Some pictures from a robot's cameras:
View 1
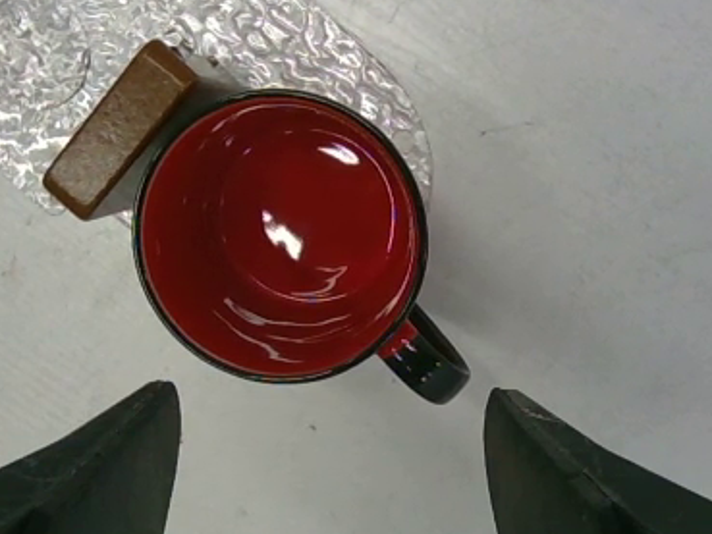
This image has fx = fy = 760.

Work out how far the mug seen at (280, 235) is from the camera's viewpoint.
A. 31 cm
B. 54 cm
A
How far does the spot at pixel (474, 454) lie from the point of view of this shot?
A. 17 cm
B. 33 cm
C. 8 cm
B
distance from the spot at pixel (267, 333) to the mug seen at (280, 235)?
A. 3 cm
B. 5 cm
B
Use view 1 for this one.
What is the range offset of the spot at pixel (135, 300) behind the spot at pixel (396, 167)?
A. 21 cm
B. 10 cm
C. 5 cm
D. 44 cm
B
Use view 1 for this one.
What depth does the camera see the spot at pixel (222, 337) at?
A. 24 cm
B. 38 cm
A
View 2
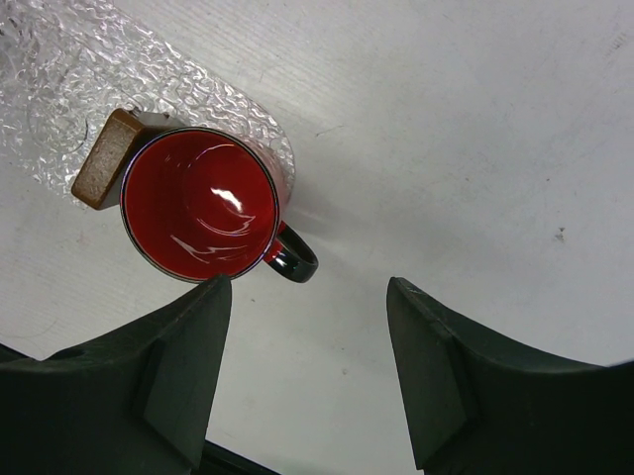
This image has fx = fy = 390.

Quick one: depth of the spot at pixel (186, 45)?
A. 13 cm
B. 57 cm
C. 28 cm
C
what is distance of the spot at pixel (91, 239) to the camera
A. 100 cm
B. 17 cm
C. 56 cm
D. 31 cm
D
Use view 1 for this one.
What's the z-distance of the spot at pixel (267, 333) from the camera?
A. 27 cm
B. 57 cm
A
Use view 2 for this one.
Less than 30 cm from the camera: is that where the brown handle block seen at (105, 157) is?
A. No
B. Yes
B
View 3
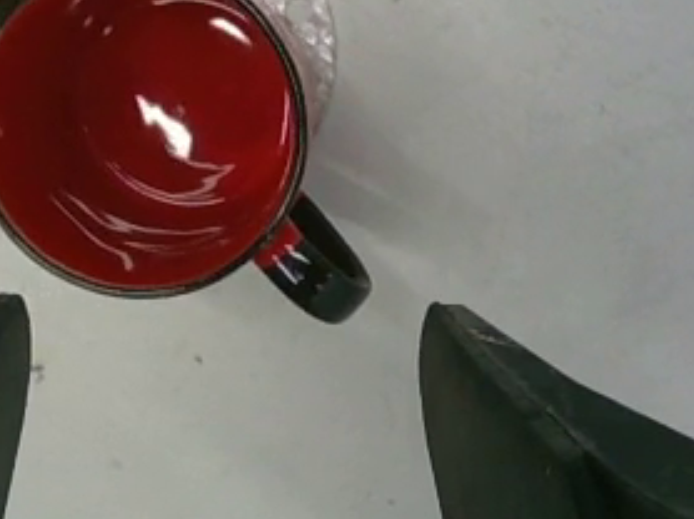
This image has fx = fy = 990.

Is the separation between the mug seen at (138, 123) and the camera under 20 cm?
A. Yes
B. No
B
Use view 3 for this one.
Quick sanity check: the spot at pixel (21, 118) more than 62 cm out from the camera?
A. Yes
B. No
B
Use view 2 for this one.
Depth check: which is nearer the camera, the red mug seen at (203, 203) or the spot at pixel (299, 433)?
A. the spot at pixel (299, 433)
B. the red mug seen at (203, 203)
B
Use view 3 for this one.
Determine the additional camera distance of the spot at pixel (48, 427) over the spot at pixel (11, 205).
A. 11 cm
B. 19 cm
A
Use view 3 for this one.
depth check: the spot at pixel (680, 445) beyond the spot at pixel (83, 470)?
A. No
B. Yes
A
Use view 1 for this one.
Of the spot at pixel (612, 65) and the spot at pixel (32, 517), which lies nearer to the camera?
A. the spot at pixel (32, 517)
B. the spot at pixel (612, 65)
A
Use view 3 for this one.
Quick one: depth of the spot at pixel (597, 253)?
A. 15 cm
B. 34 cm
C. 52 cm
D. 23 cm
B
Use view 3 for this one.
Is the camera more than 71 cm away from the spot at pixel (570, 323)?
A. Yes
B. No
B
